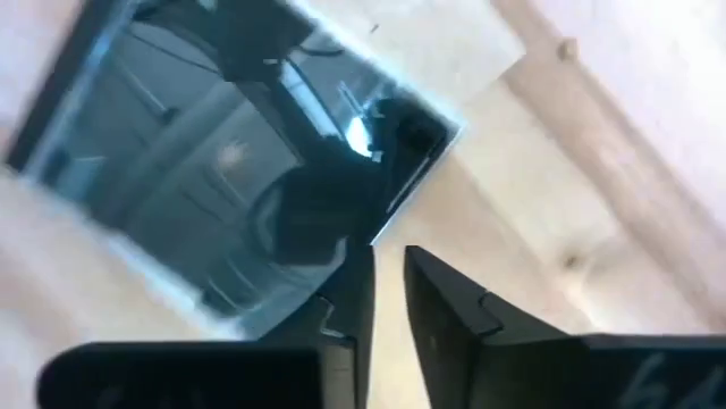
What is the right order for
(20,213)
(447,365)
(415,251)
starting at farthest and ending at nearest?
1. (20,213)
2. (415,251)
3. (447,365)

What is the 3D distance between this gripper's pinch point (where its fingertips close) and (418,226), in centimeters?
3.9

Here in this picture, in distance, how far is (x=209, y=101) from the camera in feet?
0.463

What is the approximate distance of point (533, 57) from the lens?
0.436 ft

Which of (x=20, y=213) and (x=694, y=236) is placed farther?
(x=20, y=213)

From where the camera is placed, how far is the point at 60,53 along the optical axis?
0.476 feet

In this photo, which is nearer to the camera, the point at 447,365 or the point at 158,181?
the point at 447,365

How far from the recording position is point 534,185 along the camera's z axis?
14.0 centimetres

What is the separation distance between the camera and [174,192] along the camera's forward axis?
0.149 metres

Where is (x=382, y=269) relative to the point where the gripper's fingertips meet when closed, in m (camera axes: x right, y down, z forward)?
(-0.002, 0.009, 0.040)

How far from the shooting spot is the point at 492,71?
0.443 feet

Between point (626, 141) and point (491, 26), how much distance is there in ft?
0.213

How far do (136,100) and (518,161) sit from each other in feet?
0.490

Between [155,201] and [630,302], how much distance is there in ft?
0.634

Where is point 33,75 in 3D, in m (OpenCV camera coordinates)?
(-0.135, -0.052, 0.151)

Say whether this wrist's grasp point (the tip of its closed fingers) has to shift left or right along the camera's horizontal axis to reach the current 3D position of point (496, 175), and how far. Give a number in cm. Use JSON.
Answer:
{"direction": "right", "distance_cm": 4.1}

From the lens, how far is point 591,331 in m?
0.146

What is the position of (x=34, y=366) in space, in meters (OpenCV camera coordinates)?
(-0.152, 0.077, 0.171)

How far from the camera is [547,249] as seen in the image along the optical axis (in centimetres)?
14.3

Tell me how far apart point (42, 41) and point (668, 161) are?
0.812 ft

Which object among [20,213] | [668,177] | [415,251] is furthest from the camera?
[20,213]

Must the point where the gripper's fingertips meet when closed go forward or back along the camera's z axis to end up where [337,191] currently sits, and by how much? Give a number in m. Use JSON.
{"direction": "forward", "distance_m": 0.033}

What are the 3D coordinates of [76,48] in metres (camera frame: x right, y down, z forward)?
(-0.111, -0.060, 0.142)

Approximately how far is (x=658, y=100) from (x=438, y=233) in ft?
0.301

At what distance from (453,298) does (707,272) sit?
132 millimetres

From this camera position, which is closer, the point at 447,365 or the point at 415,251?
the point at 447,365

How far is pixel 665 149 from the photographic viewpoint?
0.134 metres
